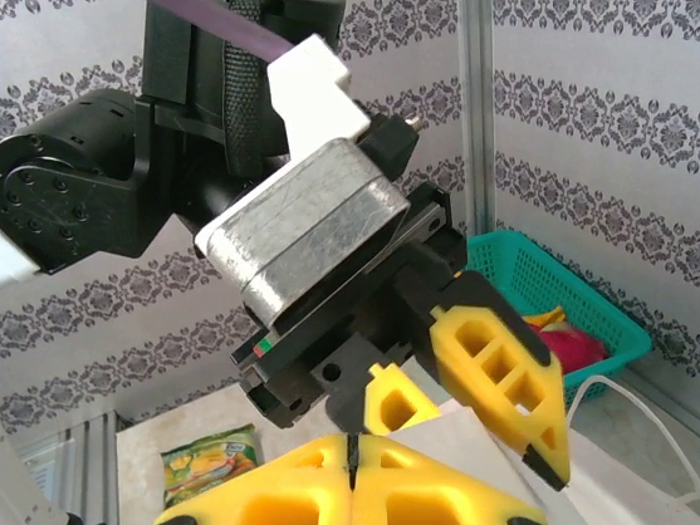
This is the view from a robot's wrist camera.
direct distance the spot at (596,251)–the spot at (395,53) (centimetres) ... 41.7
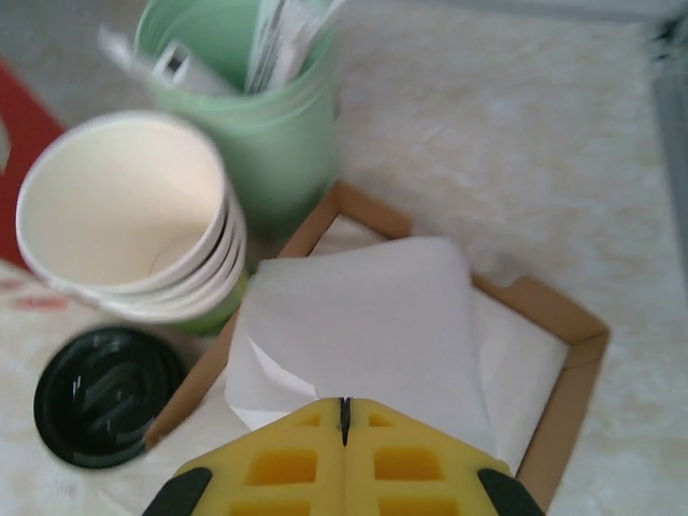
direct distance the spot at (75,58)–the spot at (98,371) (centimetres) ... 32.3
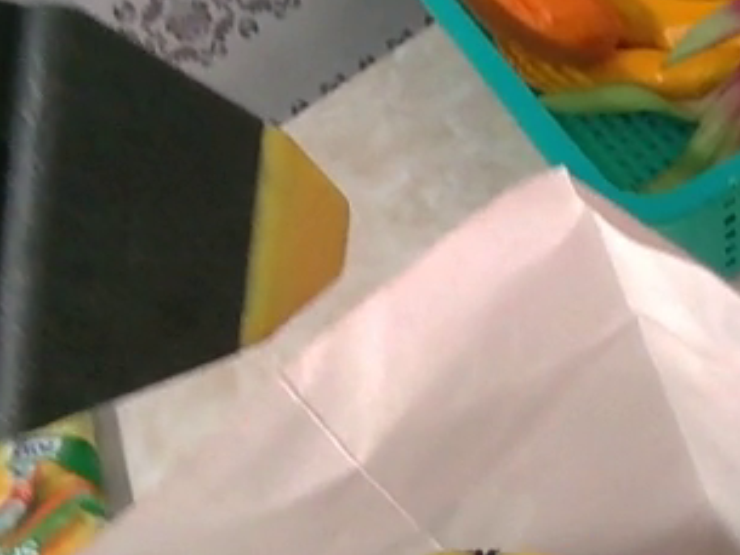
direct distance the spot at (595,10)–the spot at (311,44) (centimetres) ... 25.7
